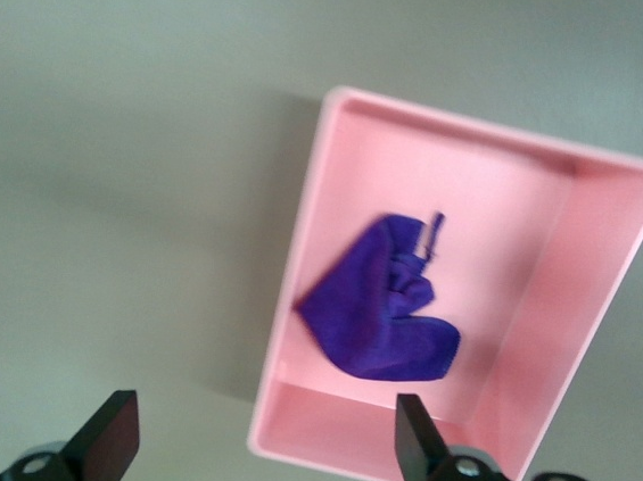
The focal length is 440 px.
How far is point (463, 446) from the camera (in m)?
0.46
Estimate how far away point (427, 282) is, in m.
0.43
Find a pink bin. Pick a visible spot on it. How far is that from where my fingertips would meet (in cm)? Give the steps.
Where the fingertips would meet: pixel (272, 403), depth ≈ 16.4 cm
Pink bin: pixel (550, 215), depth ≈ 41.3 cm
Forward = object depth - fingertip depth = 41.3 - 16.4 = 24.9 cm
Right of the fingertips ≈ 24.6 cm
Down from the fingertips ≈ -8.6 cm
Total distance = sqrt(forward^2 + right^2 + down^2) = sqrt(24.9^2 + 24.6^2 + (-8.6)^2) = 36.0 cm
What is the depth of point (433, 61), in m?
0.38
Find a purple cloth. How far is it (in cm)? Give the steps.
Location: (357, 309)
Edges: (366, 229), (386, 380)
Size in pixels = sqrt((386 - 366)^2 + (380 - 229)^2) = 152 px
True size ≈ 15.8 cm
Depth = focal length * true size / size in pixels = 440 * 15.8 / 152 = 45.7 cm
